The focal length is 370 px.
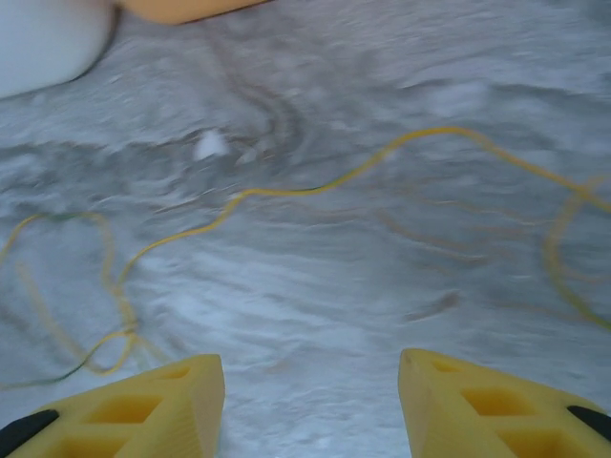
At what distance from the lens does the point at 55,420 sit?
0.063 metres

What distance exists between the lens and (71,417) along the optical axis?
2.50 inches

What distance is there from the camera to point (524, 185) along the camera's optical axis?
5.89 inches

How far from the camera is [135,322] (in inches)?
8.59

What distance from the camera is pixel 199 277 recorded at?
20.5cm

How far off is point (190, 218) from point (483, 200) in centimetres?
15.2

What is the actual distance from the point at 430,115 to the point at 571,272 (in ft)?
0.282

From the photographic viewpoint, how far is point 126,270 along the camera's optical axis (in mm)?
227

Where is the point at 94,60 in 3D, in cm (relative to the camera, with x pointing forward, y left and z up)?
(26.1, 15.0, 12.0)

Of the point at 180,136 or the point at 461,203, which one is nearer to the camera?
the point at 461,203

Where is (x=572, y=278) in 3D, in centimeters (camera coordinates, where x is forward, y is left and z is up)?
(13.9, -10.0, -1.8)

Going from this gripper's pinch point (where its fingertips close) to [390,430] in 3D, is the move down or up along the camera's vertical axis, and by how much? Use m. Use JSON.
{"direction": "down", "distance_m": 0.049}

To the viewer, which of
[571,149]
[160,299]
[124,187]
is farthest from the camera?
[124,187]

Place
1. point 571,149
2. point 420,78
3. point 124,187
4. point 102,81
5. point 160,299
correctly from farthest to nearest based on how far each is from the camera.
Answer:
1. point 102,81
2. point 124,187
3. point 160,299
4. point 420,78
5. point 571,149

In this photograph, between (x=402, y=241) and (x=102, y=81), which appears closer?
(x=402, y=241)

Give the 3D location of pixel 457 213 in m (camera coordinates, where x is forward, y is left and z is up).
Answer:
(0.158, -0.064, 0.007)

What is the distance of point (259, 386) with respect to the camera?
0.596 feet

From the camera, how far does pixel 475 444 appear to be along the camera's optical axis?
5.5 centimetres

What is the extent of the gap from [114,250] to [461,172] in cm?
20.5

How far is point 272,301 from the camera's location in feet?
0.608

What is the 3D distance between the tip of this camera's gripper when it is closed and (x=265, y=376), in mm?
97

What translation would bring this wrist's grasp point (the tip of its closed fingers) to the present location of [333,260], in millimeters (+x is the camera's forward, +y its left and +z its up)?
(83, -12, 21)

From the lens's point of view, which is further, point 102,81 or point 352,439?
point 102,81

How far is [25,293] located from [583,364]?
32.6 centimetres

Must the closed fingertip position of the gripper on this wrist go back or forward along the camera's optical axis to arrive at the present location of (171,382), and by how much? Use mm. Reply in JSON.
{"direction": "back", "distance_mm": 18}

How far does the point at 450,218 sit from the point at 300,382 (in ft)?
0.330

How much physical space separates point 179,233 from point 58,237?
107mm
